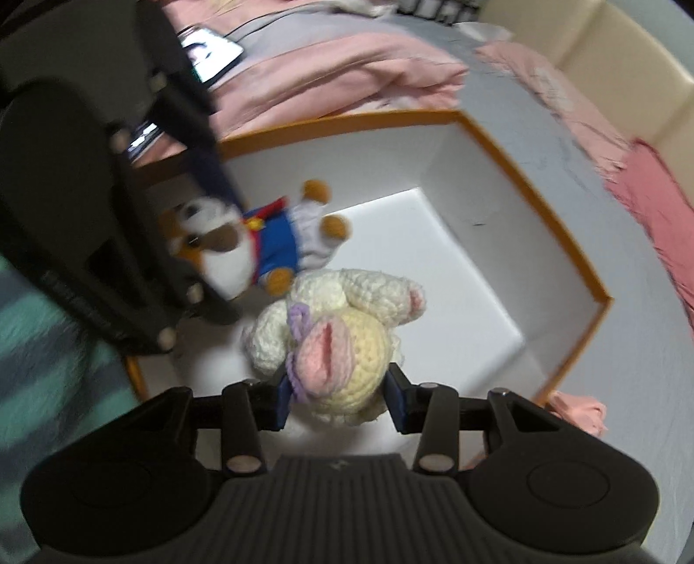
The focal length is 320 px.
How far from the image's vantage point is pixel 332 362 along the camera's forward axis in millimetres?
114

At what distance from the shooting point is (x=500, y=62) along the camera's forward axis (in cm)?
80.0

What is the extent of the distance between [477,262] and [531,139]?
18.06 inches

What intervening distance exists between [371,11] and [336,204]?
0.284 meters

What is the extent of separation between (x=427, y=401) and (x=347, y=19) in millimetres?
351

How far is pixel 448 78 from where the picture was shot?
0.344 meters

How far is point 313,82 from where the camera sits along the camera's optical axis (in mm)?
240

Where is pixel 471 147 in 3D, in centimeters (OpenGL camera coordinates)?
(11.3, 12.2, -26.6)

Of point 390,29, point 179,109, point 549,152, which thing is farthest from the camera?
point 549,152

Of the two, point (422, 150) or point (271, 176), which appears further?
point (422, 150)

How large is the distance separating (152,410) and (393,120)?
9.38 inches

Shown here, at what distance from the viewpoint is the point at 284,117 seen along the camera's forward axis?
0.811 ft

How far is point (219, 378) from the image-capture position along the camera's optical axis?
214 mm

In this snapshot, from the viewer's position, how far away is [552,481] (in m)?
0.044

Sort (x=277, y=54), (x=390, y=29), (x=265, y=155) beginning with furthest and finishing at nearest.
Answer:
(x=390, y=29) > (x=277, y=54) > (x=265, y=155)

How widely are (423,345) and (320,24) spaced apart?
31.0 cm

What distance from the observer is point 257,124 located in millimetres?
235

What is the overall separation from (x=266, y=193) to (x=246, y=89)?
90 mm

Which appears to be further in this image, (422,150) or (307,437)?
(422,150)

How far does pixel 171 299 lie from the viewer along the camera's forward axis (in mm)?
108

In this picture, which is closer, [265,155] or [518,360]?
[265,155]

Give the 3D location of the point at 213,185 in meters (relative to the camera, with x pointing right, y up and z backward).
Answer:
(-0.067, 0.050, -0.152)

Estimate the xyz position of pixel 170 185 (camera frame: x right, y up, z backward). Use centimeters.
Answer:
(-10.3, 5.7, -16.7)
